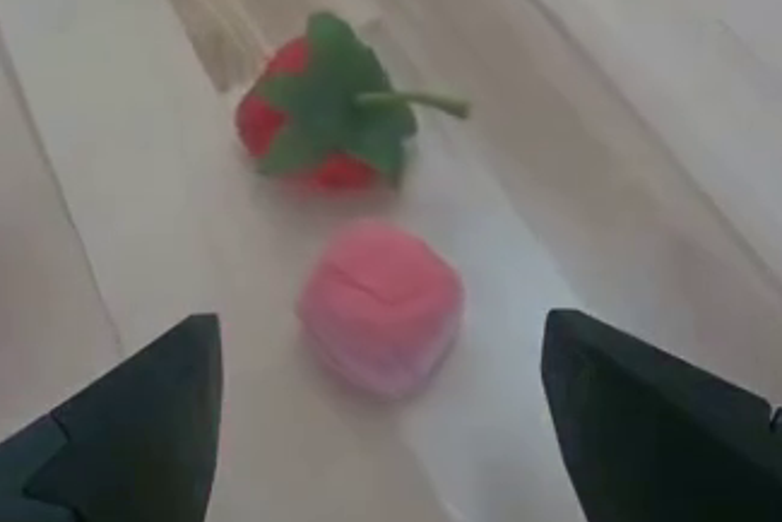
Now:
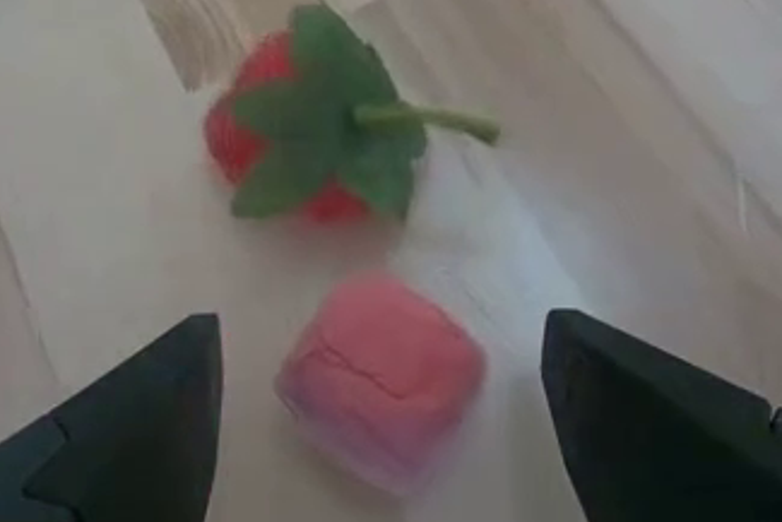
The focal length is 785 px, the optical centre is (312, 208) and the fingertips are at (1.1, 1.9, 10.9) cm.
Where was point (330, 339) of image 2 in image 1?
[338, 263]
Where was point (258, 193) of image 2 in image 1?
[281, 156]
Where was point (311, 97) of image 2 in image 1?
[320, 85]
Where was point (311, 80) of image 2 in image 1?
[321, 71]
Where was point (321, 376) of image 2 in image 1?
[330, 294]
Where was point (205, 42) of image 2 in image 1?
[235, 55]
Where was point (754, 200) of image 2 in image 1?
[686, 179]
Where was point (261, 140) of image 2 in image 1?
[280, 117]
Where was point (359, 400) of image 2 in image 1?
[360, 311]
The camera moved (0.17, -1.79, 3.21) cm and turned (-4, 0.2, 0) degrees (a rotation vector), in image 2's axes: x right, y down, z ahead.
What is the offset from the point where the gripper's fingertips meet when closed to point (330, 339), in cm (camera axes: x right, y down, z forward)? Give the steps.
In image 1: (338, 263)
Lens distortion: small
Corrected for the turn = (338, 263) rotated by (4, -0.2, 0) degrees = (335, 208)
Disparity in y = 208 - 339 = -131 px
Pixels from centre = 208 - 208 = 0 px
Depth = (focal length * move down - pixels from centre * move ahead) / disparity = (785 * (-1.79) - 0 * 3.21) / (-131) = (-1405.15 - 0) / (-131) = -1405.15 / (-131) = 10.7 cm
Right of the camera = (x - centre x) * depth / focal length = (330 - 312) * 10.7 / 785 = 0.2 cm
Down from the camera = (y - centre y) * depth / focal length = (339 - 208) * 10.7 / 785 = 1.8 cm
Offset = (right, down, depth) - fingertips = (0.2, 1.8, 10.7) - (1.1, 1.9, 10.9) = (-0.9, -0.1, -0.2) cm
If I closed now, would that point be between the fingertips? yes
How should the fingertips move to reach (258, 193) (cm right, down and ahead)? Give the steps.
In image 1: (281, 156)
Lens distortion: small
Corrected for the turn = (281, 156) rotated by (4, -0.2, 0) degrees = (278, 101)
Disparity in y = 101 - 193 = -92 px
Pixels from centre = 101 - 208 = -107 px
Depth = (focal length * move down - pixels from centre * move ahead) / disparity = (785 * (-1.79) - (-107) * 3.21) / (-92) = (-1405.15 - (-343.47)) / (-92) = -1061.68 / (-92) = 11.5 cm
Right of the camera = (x - centre x) * depth / focal length = (258 - 312) * 11.5 / 785 = -0.8 cm
Down from the camera = (y - centre y) * depth / focal length = (193 - 208) * 11.5 / 785 = -0.2 cm
Offset = (right, down, depth) - fingertips = (-0.8, -0.2, 11.5) - (1.1, 1.9, 10.9) = (-1.9, -2.1, 0.6) cm
If I closed now, would that point be between the fingertips? maybe
